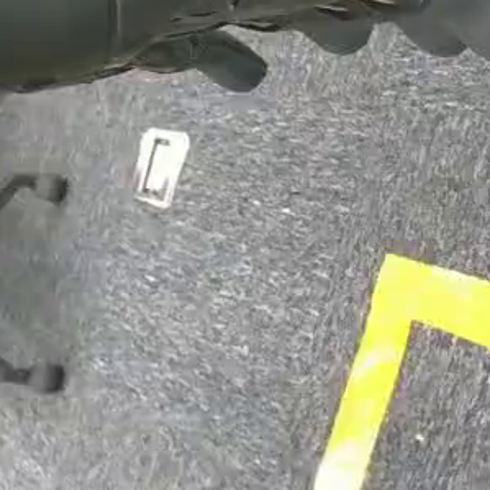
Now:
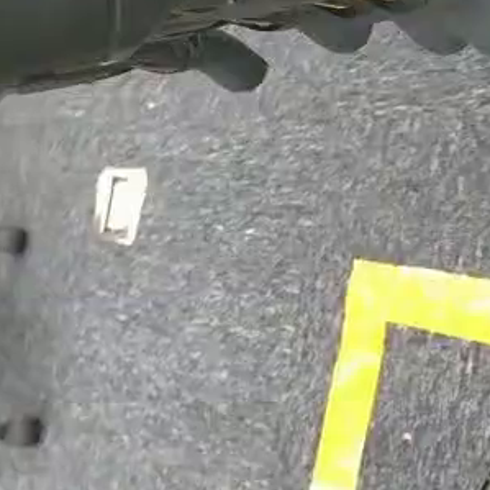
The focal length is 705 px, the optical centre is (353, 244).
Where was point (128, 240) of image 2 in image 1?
[164, 202]
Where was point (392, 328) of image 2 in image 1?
[417, 327]
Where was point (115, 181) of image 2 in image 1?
[157, 142]
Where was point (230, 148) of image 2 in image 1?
[274, 123]
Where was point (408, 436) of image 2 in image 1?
[421, 437]
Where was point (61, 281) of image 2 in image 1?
[96, 235]
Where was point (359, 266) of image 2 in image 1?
[391, 260]
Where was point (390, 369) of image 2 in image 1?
[411, 368]
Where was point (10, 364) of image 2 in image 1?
[39, 310]
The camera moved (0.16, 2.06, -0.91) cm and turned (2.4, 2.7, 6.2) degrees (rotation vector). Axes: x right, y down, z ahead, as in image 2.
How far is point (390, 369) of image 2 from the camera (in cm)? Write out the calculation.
In image 1: (411, 368)
Lens distortion: small
Without the rotation = (411, 368) rotated by (-2.4, -2.7, -6.2) degrees = (393, 393)
Shift in y = 393 - 369 = 24 px
Pixels from centre = 393 - 244 = 149 px
Depth = (focal length * move down - pixels from centre * move ahead) / shift = (705 * 2.06 - 149 * (-0.91)) / 24 = (1452.3 - (-135.59)) / 24 = 1587.89 / 24 = 66.2 cm
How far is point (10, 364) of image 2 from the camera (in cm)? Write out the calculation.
In image 1: (39, 310)
Lens distortion: small
Without the rotation = (39, 310) rotated by (-2.4, -2.7, -6.2) degrees = (7, 378)
Shift in y = 378 - 364 = 14 px
Pixels from centre = 378 - 244 = 134 px
Depth = (focal length * move down - pixels from centre * move ahead) / shift = (705 * 2.06 - 134 * (-0.91)) / 14 = (1452.3 - (-121.94)) / 14 = 1574.24 / 14 = 112.4 cm
